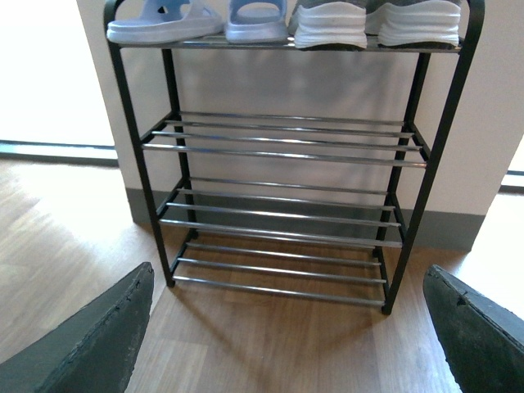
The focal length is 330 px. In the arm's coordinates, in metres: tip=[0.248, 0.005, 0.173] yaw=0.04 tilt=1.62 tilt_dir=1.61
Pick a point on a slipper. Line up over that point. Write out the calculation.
Slipper: at (260, 24)
Spot straight below the gripper: below the picture
Error right in the picture ≈ -0.011 m
Error up in the picture ≈ 0.405 m
Picture right, in the arm's axes = (cos(yaw), sin(yaw)) = (cos(0.04), sin(0.04)) = (0.999, 0.040)
Picture up, in the arm's axes = (-sin(yaw), cos(yaw)) = (-0.040, 0.999)
Move = error right · picture right + error up · picture up = -0.011 · (0.999, 0.040) + 0.405 · (-0.040, 0.999) = (-0.027, 0.404) m
New position = tip + move = (0.248, 0.005) + (-0.027, 0.404) = (0.221, 0.409) m
Length of the move = √((-0.027)² + 0.404²) = 0.405 m
Lined up already (within 0.02 m)? 0.405 ≥ 0.02, so no
